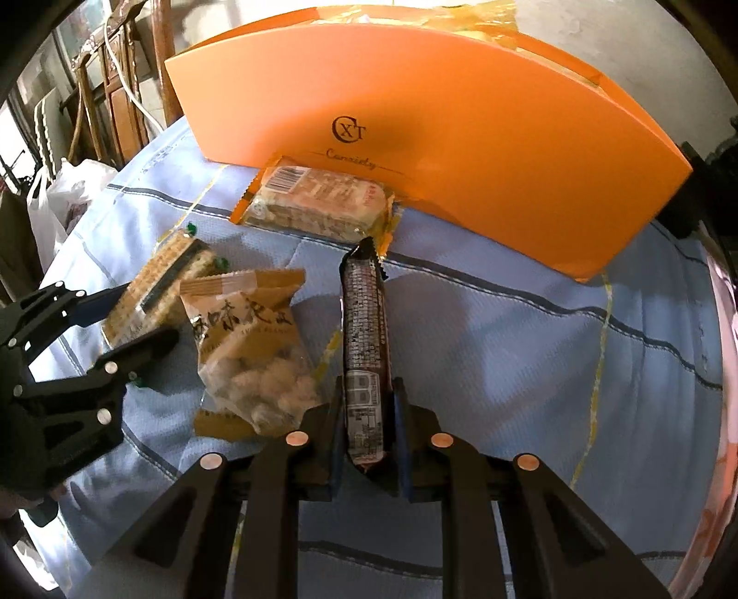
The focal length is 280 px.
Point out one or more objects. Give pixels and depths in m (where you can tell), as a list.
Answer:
- white plastic bag (68, 188)
- dark chocolate bar (365, 340): 0.113 m
- tan snack pouch (249, 340): 0.114 m

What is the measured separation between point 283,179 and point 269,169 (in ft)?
0.065

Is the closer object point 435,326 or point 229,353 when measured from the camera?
point 229,353

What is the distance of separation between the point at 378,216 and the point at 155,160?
0.962ft

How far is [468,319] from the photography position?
144mm

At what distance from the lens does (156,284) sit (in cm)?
13.3

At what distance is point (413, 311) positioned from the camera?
0.146 meters

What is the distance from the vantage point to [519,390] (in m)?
0.127

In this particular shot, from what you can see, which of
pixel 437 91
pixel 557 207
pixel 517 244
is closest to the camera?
pixel 437 91

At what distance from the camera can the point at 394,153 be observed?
0.141 metres

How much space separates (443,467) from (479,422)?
64 mm

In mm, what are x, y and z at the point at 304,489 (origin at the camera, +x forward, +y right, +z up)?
(62, -17, -46)

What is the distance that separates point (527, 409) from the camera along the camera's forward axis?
0.403 feet

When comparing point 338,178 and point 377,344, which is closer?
point 377,344

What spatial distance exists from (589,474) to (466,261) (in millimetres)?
149

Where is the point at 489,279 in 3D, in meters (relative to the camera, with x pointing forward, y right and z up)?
(0.154, 0.068, 0.019)

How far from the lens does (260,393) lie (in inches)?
4.36

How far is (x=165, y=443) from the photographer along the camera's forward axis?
0.373 feet
